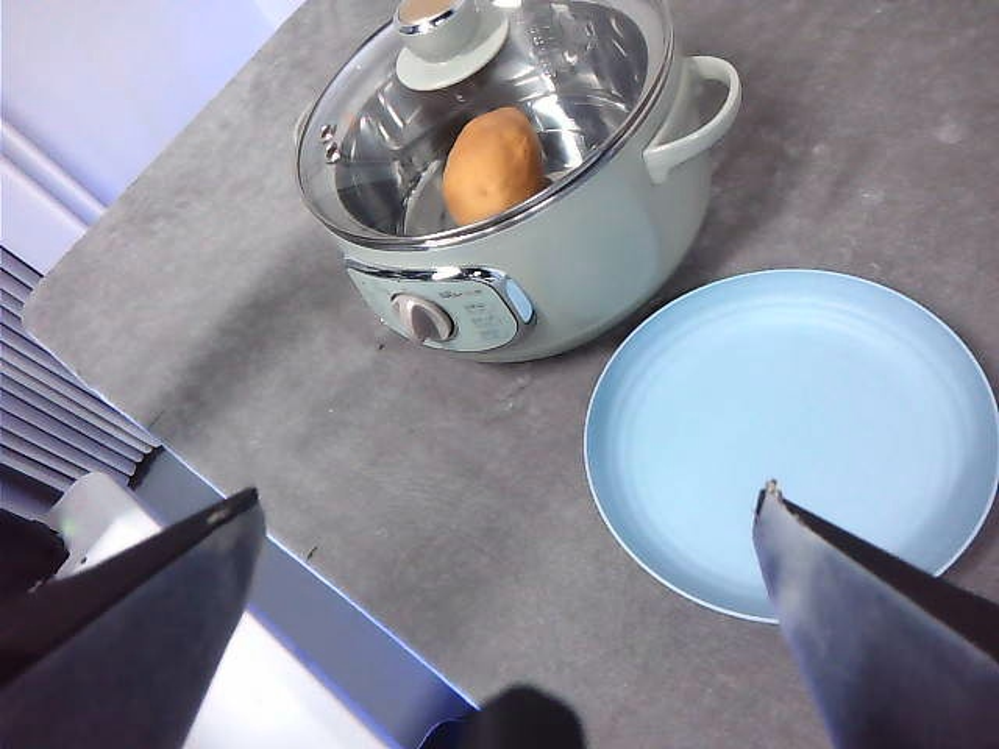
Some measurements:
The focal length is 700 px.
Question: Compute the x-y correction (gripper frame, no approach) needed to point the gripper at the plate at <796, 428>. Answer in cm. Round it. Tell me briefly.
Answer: It's 15 centimeters right and 9 centimeters down.

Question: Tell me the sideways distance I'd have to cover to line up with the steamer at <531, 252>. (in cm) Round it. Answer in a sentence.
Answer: Measured left/right from the fingertips, the steamer at <531, 252> sits 1 centimeter right.

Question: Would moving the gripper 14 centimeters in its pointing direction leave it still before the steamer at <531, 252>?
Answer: yes

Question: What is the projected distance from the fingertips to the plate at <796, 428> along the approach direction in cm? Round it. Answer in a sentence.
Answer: Only counting the approach direction, the plate at <796, 428> is forward of the fingertip plane by 23 centimeters.

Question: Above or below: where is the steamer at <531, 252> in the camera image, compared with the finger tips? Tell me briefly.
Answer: In the camera image, the steamer at <531, 252> is above the finger tips.

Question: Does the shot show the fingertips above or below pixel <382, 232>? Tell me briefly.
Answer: The fingertips appear below pixel <382, 232> in the shot.

